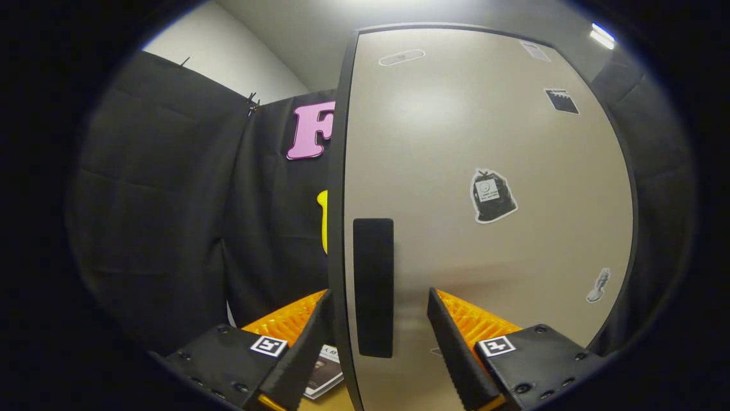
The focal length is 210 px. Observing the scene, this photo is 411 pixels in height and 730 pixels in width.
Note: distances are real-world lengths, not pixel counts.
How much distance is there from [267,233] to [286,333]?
2.860 ft

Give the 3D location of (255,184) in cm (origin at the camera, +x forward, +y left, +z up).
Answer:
(90.5, 53.4, 11.6)

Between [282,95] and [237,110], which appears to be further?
[282,95]

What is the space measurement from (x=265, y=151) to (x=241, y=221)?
1.333ft

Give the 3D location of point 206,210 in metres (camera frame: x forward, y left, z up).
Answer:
(0.846, 0.830, -0.030)

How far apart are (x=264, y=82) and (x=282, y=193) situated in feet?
7.24

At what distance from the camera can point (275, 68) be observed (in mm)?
2053

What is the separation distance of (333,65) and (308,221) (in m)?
2.73

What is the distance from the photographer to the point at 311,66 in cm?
227.7

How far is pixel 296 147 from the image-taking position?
0.93 m

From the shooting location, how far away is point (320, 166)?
0.88 meters

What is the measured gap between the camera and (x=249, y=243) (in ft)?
2.81

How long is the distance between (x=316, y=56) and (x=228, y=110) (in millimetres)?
1928

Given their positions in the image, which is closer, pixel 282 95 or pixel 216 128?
pixel 216 128

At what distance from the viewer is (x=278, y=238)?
32.78 inches

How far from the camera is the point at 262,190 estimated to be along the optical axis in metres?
0.89

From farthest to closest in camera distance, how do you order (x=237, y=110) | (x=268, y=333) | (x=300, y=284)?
(x=237, y=110) → (x=300, y=284) → (x=268, y=333)

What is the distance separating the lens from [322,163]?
0.88 metres

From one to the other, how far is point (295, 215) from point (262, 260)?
302 mm

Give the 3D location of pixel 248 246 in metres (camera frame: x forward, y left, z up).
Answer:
(0.855, 0.556, -0.219)

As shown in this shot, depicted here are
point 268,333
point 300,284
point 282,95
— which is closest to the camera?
point 268,333

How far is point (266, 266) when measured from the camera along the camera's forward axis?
0.85 m

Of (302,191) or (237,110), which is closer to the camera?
(302,191)
